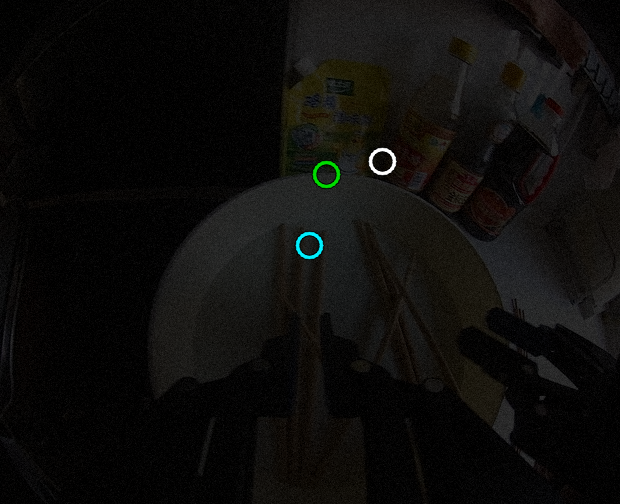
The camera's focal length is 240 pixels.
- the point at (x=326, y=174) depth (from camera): 8.3 inches
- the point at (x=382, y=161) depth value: 12.2 inches
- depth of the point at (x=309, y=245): 9.3 inches
